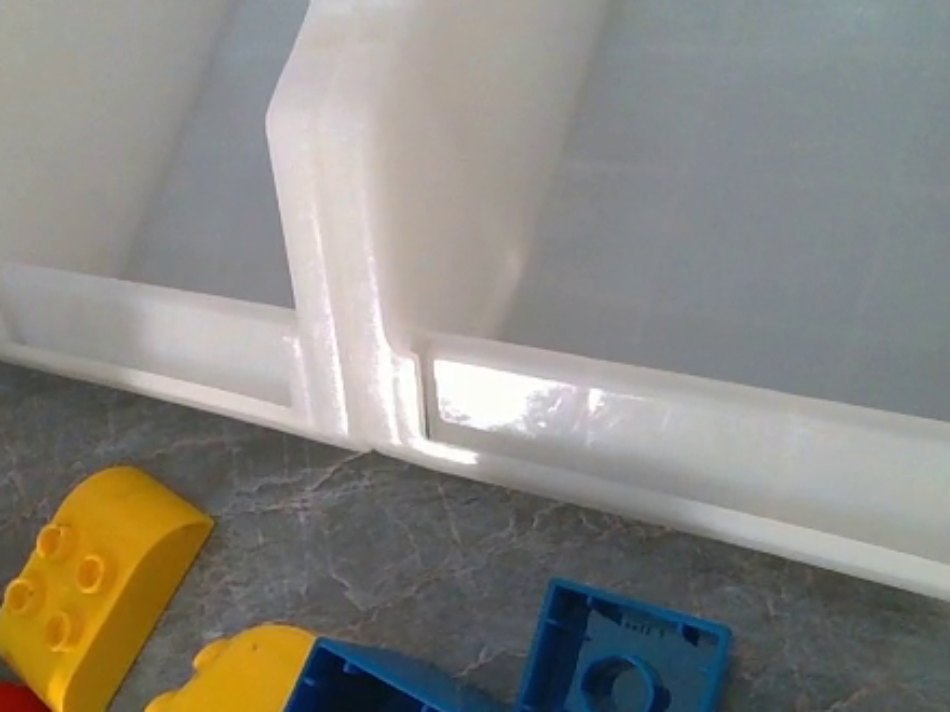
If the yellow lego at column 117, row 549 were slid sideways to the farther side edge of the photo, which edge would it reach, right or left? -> Right
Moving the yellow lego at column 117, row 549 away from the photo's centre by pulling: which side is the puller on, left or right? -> Left
